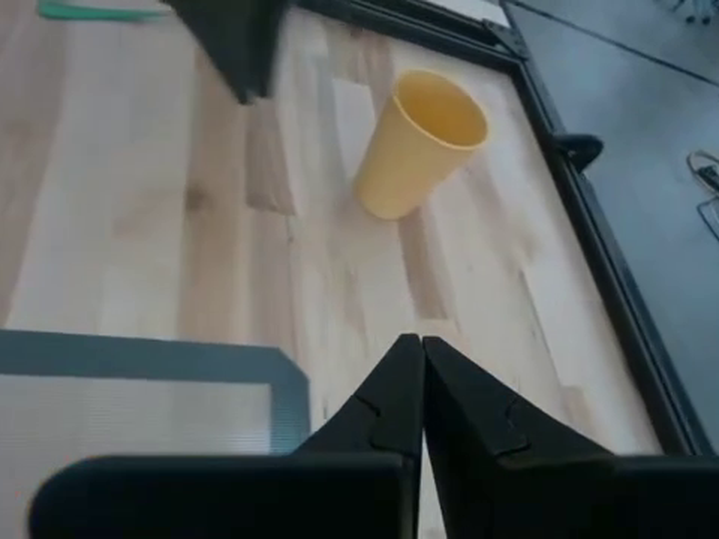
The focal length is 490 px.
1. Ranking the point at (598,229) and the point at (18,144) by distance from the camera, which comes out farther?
The point at (598,229)
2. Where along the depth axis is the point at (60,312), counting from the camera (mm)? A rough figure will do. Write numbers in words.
Two hundred eighty-four millimetres
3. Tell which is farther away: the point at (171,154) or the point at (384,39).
The point at (384,39)
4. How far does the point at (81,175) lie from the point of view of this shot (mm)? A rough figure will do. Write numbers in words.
Three hundred thirty-three millimetres
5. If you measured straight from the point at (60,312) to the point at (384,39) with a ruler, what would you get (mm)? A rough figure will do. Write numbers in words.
Four hundred sixty-four millimetres
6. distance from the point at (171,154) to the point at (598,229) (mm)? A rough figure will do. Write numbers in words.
Four hundred thirty-three millimetres
